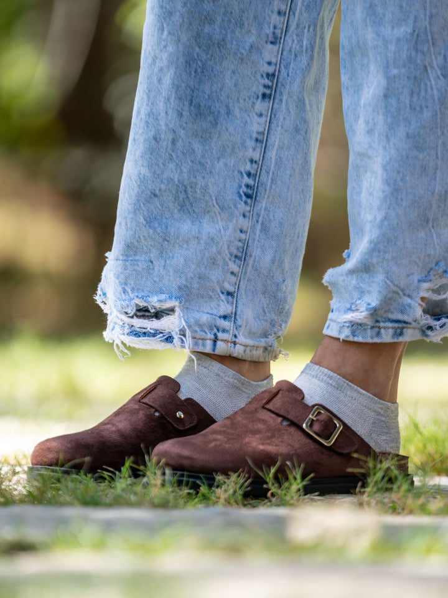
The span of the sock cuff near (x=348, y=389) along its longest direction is 10.5cm.
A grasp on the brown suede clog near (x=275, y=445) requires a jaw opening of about 10.9cm.
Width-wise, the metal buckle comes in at 3.6cm.
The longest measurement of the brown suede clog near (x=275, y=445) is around 24.5cm.
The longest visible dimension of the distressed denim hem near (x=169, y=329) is 21.1cm.
